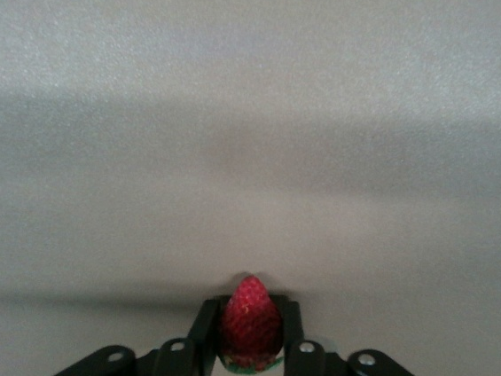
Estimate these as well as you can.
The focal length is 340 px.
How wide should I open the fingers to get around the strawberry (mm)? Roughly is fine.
27 mm.
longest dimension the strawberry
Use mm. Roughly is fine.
39 mm.
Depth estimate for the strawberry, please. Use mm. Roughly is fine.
139 mm.
